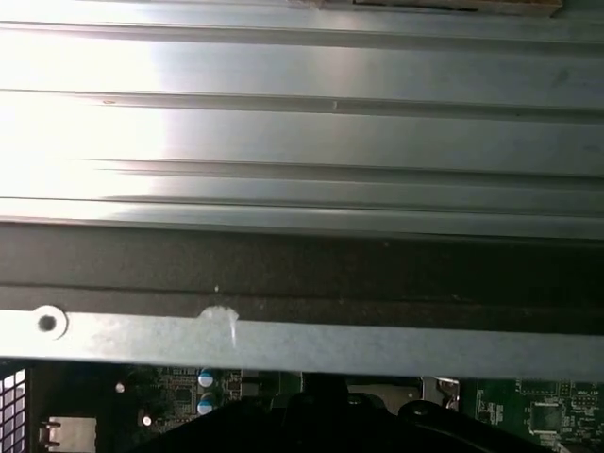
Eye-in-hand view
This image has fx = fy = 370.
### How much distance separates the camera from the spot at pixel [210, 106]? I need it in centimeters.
22.6

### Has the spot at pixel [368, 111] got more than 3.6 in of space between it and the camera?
yep

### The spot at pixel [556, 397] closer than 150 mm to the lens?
nope

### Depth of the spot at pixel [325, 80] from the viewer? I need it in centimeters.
22.5

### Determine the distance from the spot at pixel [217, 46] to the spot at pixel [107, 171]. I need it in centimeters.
10.1

